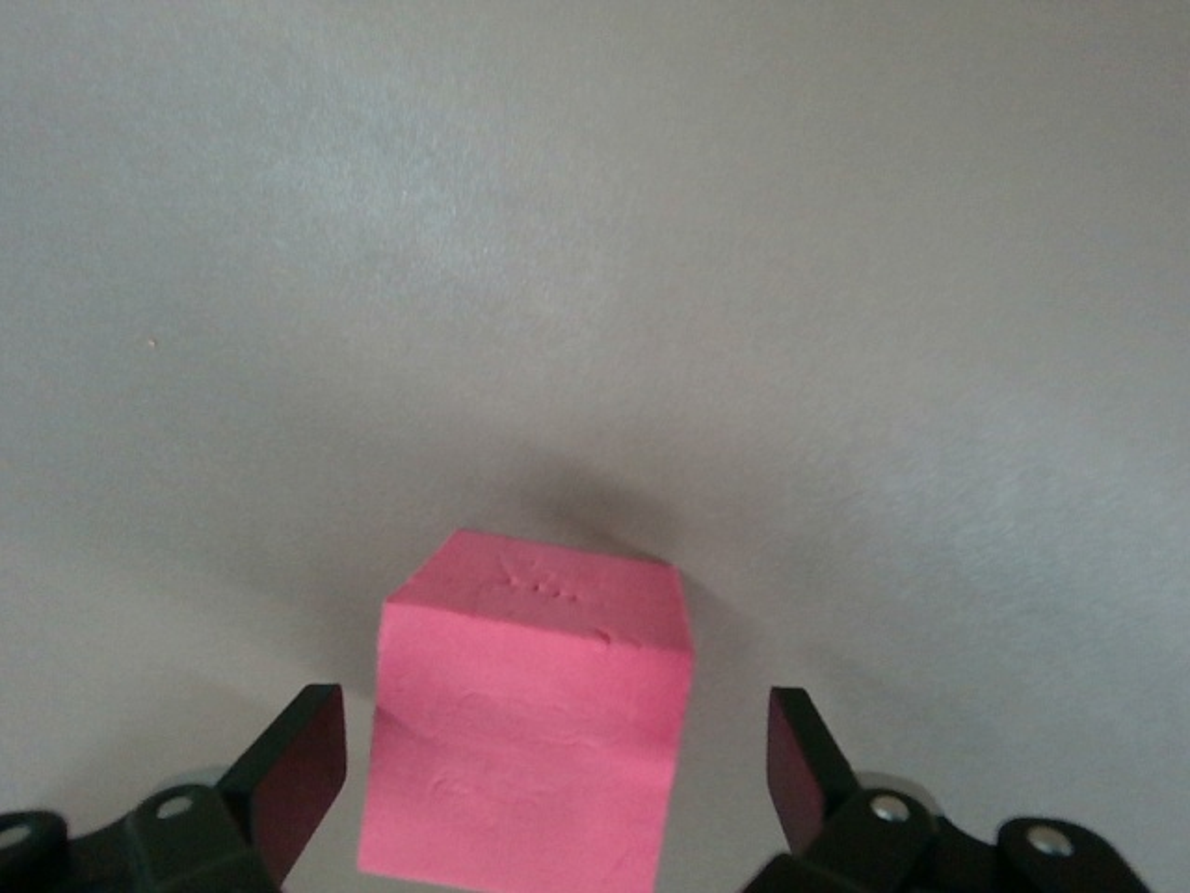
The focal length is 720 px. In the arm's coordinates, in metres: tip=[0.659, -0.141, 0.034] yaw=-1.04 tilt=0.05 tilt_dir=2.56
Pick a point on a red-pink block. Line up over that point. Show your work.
Red-pink block: pixel (540, 661)
Spot straight below the gripper: (555, 726)
Gap right in the image ~ 0.000 m
Gap up in the image ~ 0.023 m
Image right, in the arm's axes = (cos(yaw), sin(yaw)) = (cos(-1.04), sin(-1.04)) = (0.506, -0.862)
Image up, in the arm's axes = (-sin(yaw), cos(yaw)) = (0.862, 0.506)
Move = gap right * image right + gap up * image up = 0.000 * (0.506, -0.862) + 0.023 * (0.862, 0.506) = (0.020, 0.012) m
New position = tip + move = (0.659, -0.141) + (0.020, 0.012) = (0.679, -0.129) m
Length of the move = sqrt(0.020**2 + 0.012**2) = 0.023 m
Lined up already (within 0.02 m)? 0.023 >= 0.02, so no
